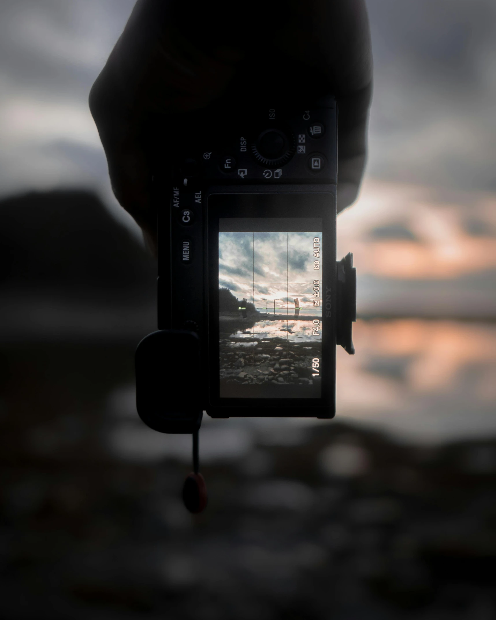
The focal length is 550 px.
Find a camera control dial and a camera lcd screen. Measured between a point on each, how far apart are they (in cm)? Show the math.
Camera control dial: at (273, 147), depth ~ 19.6 cm
Camera lcd screen: at (270, 307), depth ~ 19.9 cm
Gap across the image ~ 5.7 cm
Depth gap = 19.9 - 19.6 = 0.3 cm
Distance = sqrt(gap across the image**2 + depth gap**2) = sqrt(5.7**2 + 0.3**2) = 5.7 cm
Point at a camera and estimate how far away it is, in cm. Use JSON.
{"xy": [247, 270], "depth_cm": 19.8}
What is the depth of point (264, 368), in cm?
19.9
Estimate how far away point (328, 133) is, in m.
0.196
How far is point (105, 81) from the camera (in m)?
0.195
